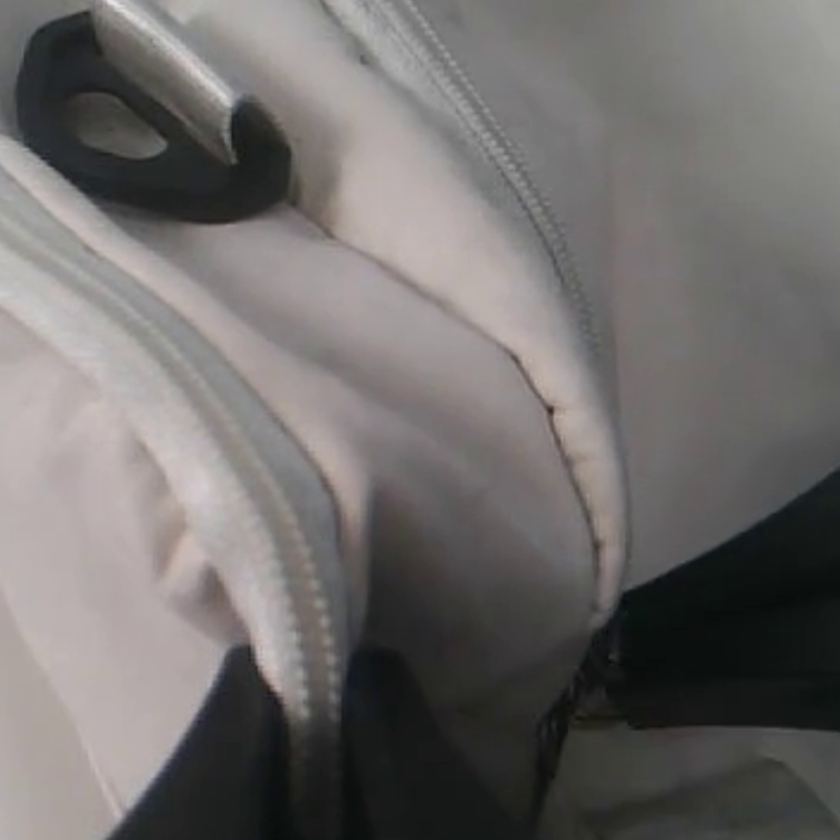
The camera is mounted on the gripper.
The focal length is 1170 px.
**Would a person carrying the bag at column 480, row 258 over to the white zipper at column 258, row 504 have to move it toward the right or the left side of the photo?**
left

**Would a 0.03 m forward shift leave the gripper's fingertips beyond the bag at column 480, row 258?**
no

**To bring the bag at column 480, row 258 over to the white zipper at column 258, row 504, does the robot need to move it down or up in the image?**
down

